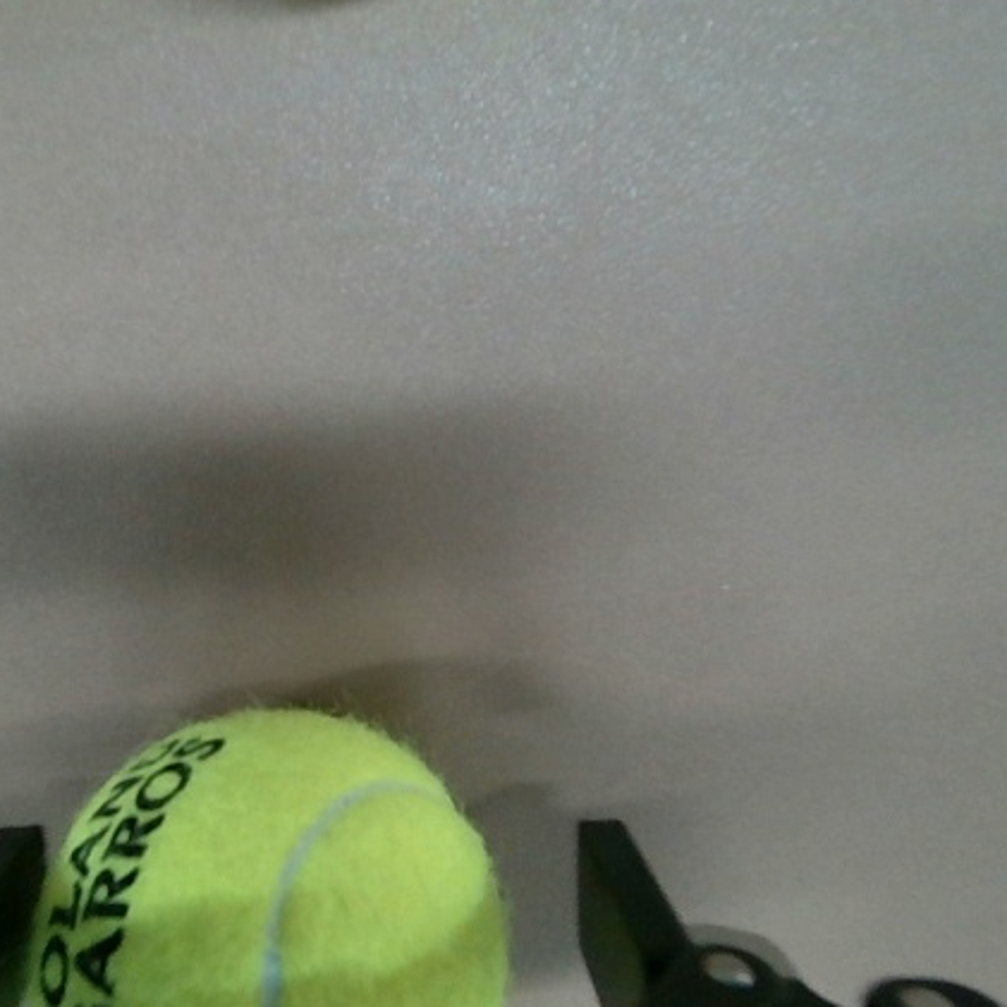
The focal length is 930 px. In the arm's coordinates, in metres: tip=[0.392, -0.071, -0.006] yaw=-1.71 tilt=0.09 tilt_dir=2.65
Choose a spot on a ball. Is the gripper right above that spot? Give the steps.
Ball: at (276, 910)
Spot straight below the gripper: (314, 834)
Gap right in the picture: about 0.000 m
Gap up in the picture: about 0.019 m, after correcting for the viewing angle (in raw pixels, the point is below the landing spot)
Picture right, in the arm's axes = (cos(yaw), sin(yaw)) = (cos(-1.71), sin(-1.71)) = (-0.139, -0.990)
Picture up, in the arm's axes = (-sin(yaw), cos(yaw)) = (0.990, -0.139)
Move = gap right * picture right + gap up * picture up = 0.000 * (-0.139, -0.990) + 0.019 * (0.990, -0.139) = (0.019, -0.003) m
Target = tip + move = (0.392, -0.071) + (0.019, -0.003) = (0.411, -0.074) m
Length of the move = sqrt(0.019^2 + (-0.003)^2) = 0.019 m
Lined up (within 0.02 m)? 0.019 < 0.02, so yes
